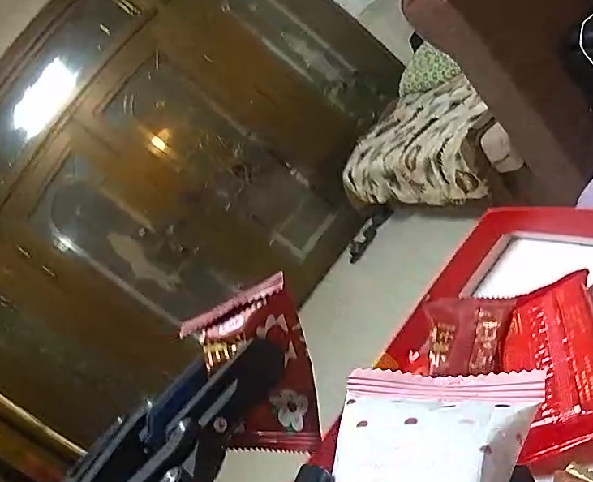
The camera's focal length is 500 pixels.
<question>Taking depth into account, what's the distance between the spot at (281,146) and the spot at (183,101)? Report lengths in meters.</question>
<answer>around 0.68 m</answer>
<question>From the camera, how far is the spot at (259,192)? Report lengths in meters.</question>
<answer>around 3.07 m</answer>
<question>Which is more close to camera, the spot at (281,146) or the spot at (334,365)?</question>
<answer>the spot at (334,365)</answer>
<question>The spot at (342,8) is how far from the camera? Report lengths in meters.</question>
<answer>around 3.12 m</answer>
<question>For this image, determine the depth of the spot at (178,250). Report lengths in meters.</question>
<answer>around 2.97 m</answer>
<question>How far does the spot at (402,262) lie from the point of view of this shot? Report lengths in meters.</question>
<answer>around 2.30 m</answer>
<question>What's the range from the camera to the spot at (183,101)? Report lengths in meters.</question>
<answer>around 2.94 m</answer>
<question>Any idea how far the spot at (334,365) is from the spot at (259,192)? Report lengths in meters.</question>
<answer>around 1.28 m</answer>
